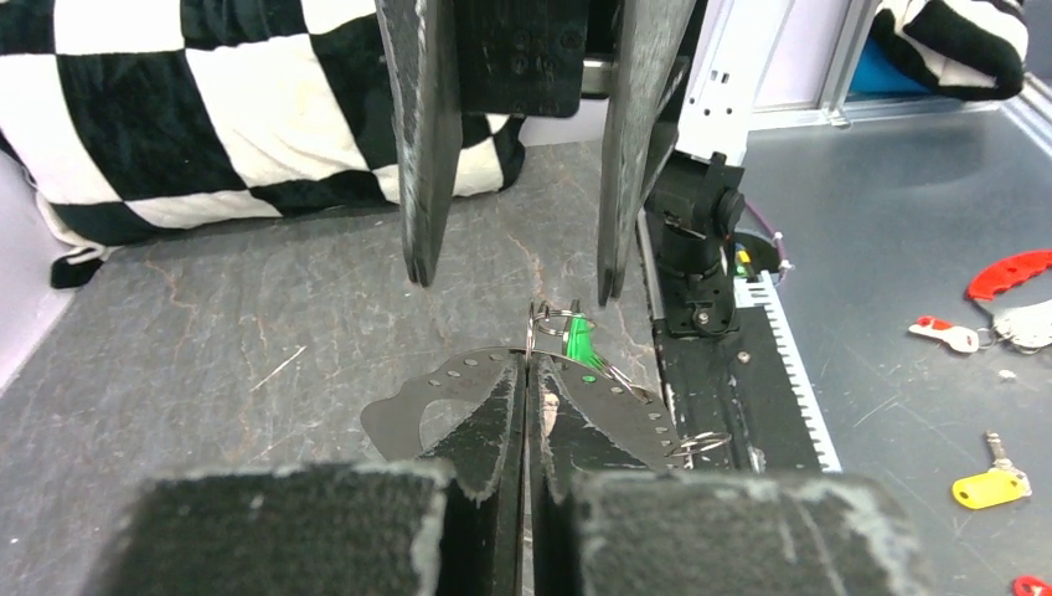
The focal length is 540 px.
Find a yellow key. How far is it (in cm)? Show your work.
Location: (988, 489)
Edge pixels: (954, 497), (1019, 480)
Apparent size = √((1019 − 954)² + (497 − 480)²) = 67 px
Physical size ≈ 5.0 cm
Depth = focal length × physical size ÷ apparent size = 540 × 5.0 ÷ 67 = 40.3 cm
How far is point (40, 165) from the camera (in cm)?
61.7
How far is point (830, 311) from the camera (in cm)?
53.2
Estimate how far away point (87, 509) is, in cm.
47.8
